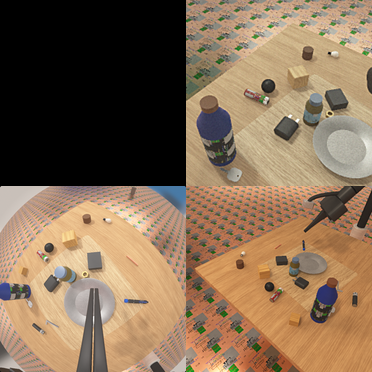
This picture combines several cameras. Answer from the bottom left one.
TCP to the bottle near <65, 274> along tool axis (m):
0.090
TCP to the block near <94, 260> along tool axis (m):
0.162
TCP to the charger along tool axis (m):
0.119
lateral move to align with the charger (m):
left by 0.143
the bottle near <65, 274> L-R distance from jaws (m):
left by 0.071
